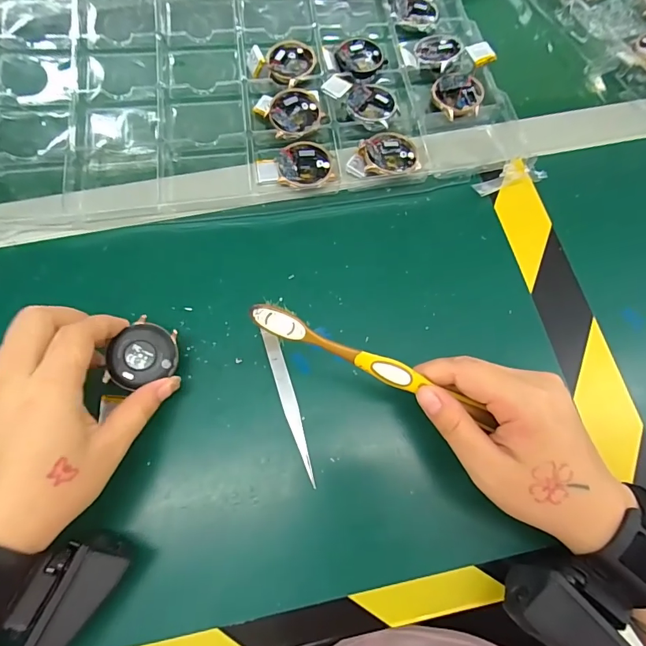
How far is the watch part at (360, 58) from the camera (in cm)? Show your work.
Edges: (334, 59), (385, 59)
True size across the view ≈ 4.7 cm
Size in the image = 385 - 334 = 51 px
Focal length ≈ 420 px
Depth = focal length · true size / size in the image = 420 · 4.7 / 51 = 38.7 cm
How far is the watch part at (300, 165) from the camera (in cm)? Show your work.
Edges: (255, 166), (334, 164)
True size across the view ≈ 6.4 cm
Size in the image = √((334 - 255)² + (166 - 164)²) = 79 px
Depth = focal length · true size / size in the image = 420 · 6.4 / 79 = 34.0 cm
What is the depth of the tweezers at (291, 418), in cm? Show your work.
Edges: (269, 333), (314, 489)
True size across the view ≈ 11.0 cm
Size in the image = √((314 - 269)² + (489 - 333)²) = 162 px
Depth = focal length · true size / size in the image = 420 · 11.0 / 162 = 28.5 cm
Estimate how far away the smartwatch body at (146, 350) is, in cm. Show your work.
Edges: (105, 354), (179, 354)
True size across the view ≈ 4.8 cm
Size in the image = 179 - 105 = 74 px
Depth = focal length · true size / size in the image = 420 · 4.8 / 74 = 27.2 cm
